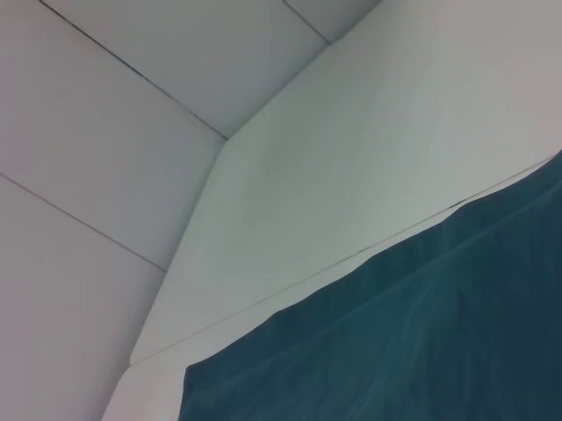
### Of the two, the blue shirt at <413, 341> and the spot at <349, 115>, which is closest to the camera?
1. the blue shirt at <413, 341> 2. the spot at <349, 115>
1

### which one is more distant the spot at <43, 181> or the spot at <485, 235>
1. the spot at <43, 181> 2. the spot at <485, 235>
1

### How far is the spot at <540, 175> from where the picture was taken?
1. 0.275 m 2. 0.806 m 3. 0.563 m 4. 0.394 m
4

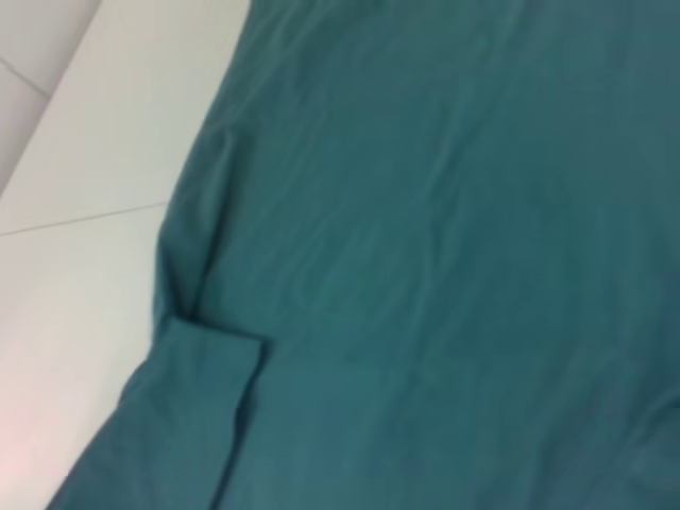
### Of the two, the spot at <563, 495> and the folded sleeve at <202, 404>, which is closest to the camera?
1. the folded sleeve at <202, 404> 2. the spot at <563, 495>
2

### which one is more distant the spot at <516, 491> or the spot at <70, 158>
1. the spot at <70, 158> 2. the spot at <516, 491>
1

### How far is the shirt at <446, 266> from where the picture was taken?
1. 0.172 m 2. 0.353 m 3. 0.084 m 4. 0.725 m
2

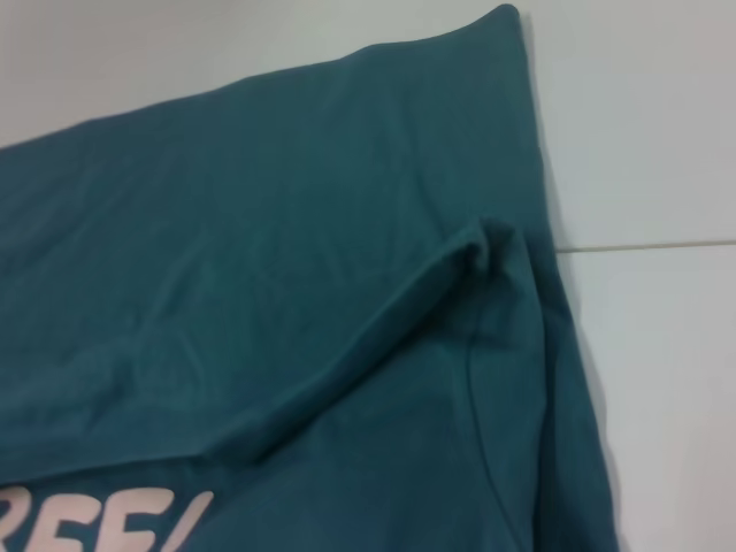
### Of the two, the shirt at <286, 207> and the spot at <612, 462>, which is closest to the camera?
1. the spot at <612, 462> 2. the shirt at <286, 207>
1

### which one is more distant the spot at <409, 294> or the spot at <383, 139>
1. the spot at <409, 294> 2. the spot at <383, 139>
2

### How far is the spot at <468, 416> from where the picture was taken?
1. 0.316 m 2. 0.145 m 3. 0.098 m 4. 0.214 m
1

